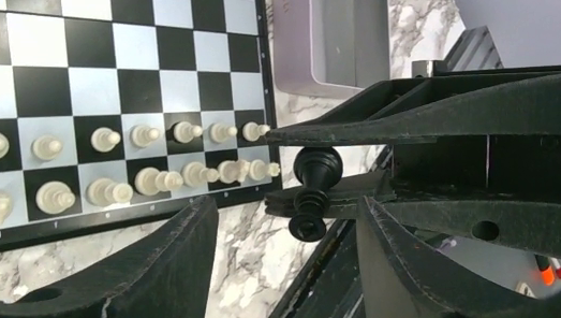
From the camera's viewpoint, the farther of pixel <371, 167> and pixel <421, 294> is pixel <371, 167>.
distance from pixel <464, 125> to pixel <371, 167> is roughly 14.5 inches
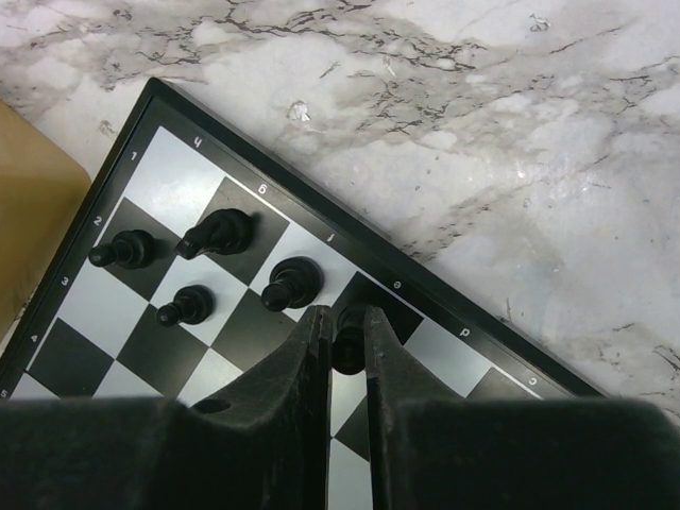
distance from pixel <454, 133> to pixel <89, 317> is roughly 6.7 inches
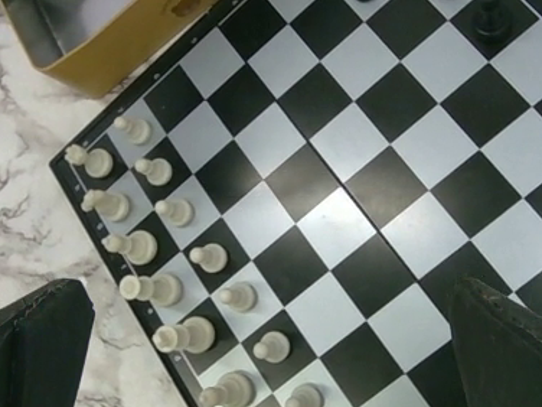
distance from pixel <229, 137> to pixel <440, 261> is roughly 5.4 inches
